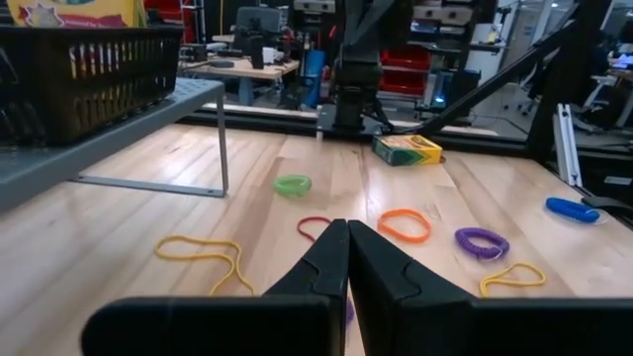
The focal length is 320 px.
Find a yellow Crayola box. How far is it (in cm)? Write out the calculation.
Location: (407, 149)
Endpoints: (373, 150), (441, 150)
Span in the image = 441 − 373 = 68 px
Actual span ≈ 11.3 cm
Depth = focal length × actual span / span in the image = 320 × 11.3 / 68 = 53.2 cm
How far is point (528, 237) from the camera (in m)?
0.364
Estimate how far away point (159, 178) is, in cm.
42.6
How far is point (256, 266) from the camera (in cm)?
28.9
